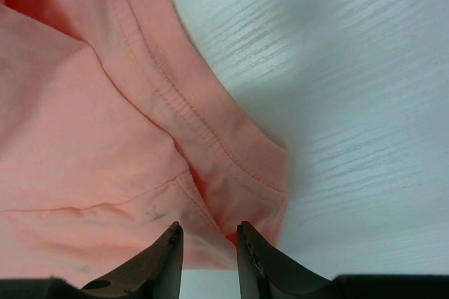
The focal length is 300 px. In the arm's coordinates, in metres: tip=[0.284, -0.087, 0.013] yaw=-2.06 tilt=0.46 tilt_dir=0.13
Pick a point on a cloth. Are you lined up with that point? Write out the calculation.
Cloth: pixel (107, 135)
Where the gripper would land: (216, 208)
Error right in the image ≈ -0.058 m
Error up in the image ≈ 0.039 m
Image right, in the arm's axes = (cos(yaw), sin(yaw)) = (cos(-2.06), sin(-2.06)) = (-0.470, -0.883)
Image up, in the arm's axes = (-sin(yaw), cos(yaw)) = (0.883, -0.470)
Move = error right × image right + error up × image up = -0.058 × (-0.470, -0.883) + 0.039 × (0.883, -0.470) = (0.062, 0.033) m
New position = tip + move = (0.284, -0.087) + (0.062, 0.033) = (0.346, -0.054) m
Length of the move = √(0.062² + 0.033²) = 0.070 m
Lined up (within 0.02 m)? 0.070 ≥ 0.02, so no
